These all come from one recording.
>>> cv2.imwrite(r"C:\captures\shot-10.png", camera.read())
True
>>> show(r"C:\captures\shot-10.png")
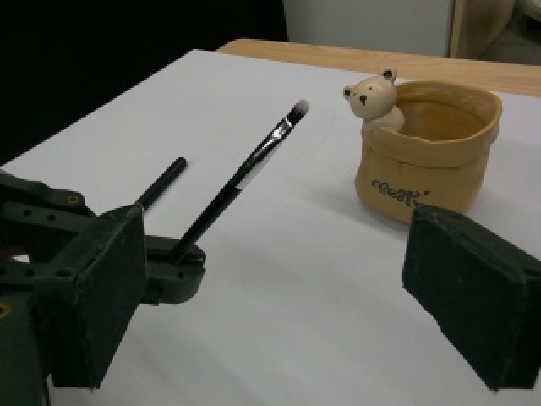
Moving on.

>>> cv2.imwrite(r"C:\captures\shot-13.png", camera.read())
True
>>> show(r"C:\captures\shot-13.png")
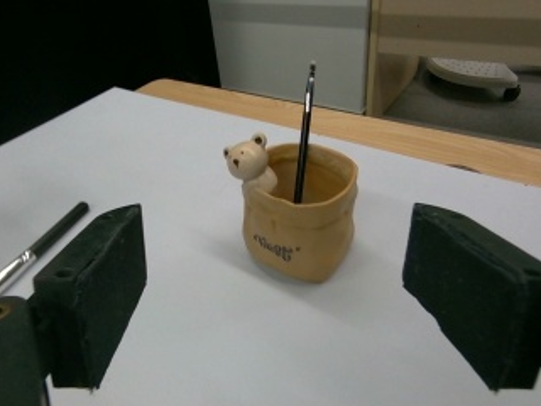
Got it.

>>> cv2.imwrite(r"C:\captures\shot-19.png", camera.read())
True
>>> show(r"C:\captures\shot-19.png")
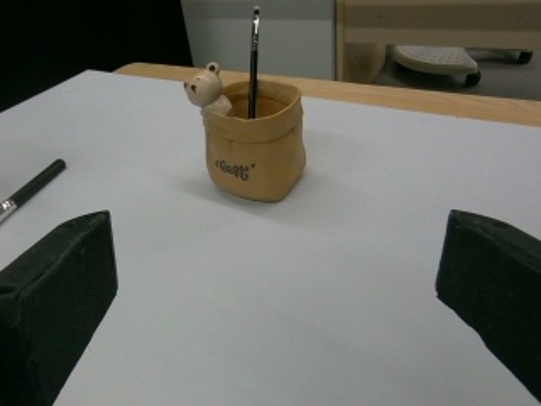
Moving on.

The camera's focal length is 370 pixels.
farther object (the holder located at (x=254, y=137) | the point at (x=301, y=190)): The point at (x=301, y=190).
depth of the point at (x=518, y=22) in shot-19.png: 1.187 meters.
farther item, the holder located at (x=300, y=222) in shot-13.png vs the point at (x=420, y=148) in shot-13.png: The point at (x=420, y=148) in shot-13.png.
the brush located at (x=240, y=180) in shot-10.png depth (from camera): 0.127 meters.
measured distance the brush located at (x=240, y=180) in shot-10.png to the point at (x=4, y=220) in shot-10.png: 0.106 meters.
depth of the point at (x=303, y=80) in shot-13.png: 1.582 meters.
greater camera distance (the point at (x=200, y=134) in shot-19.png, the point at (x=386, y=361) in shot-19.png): The point at (x=200, y=134) in shot-19.png.
